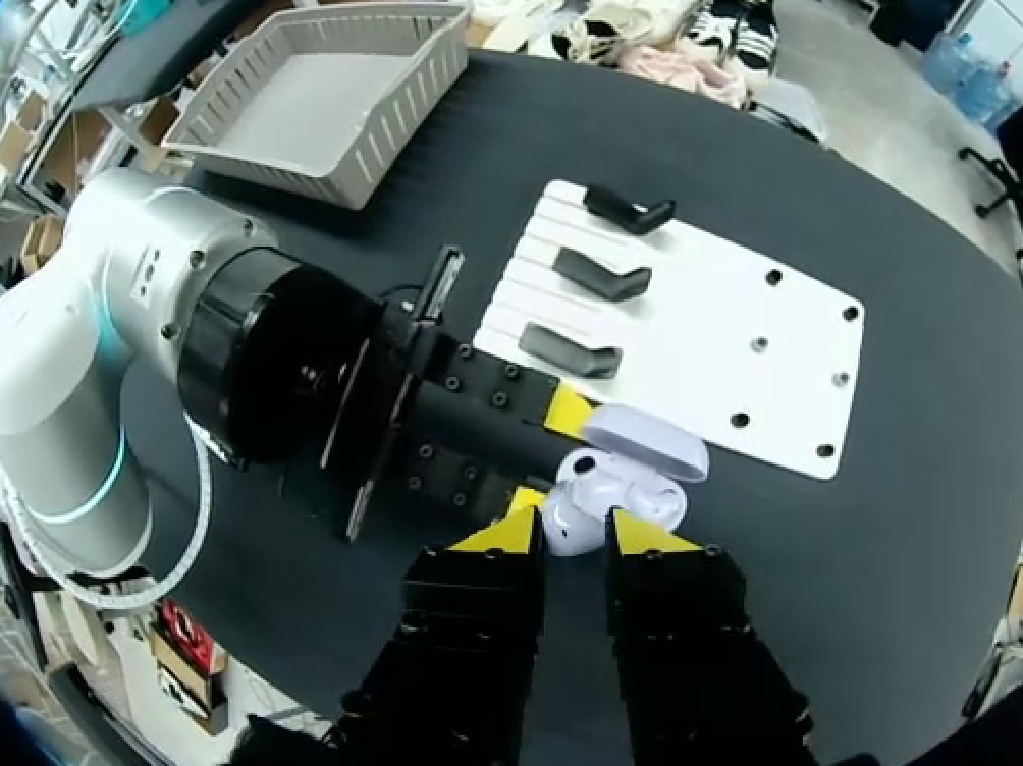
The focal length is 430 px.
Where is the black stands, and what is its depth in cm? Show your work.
Location: (600, 269)
Opposite edges: (551, 264), (646, 289)
Size in pixels = √((646 − 551)² + (289 − 264)²) = 98 px
Physical size ≈ 6.8 cm
Depth = focal length × physical size / size in pixels = 430 × 6.8 / 98 = 29.8 cm
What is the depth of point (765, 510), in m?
0.29
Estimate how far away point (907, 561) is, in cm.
27.2
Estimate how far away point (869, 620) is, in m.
0.26
